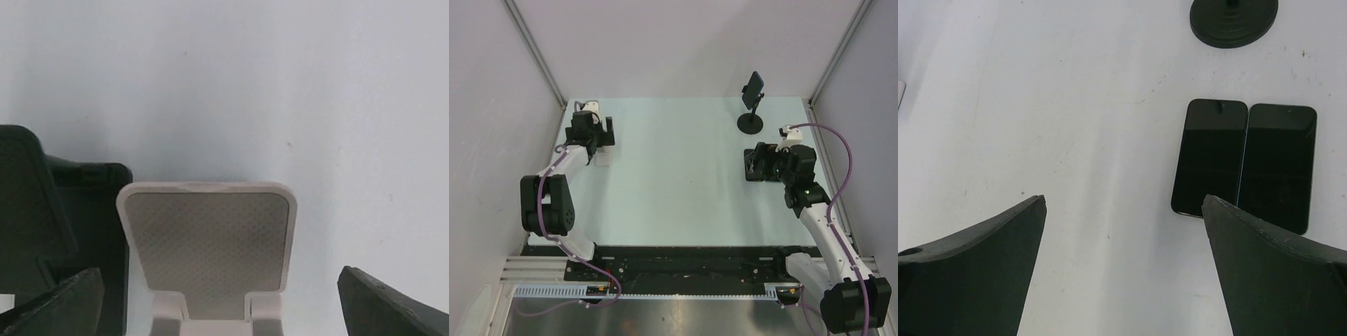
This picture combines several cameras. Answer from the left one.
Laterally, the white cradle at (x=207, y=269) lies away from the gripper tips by 0.006 meters to the left.
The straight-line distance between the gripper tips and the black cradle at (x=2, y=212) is 0.096 meters.
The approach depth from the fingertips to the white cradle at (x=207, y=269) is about 0.015 meters.
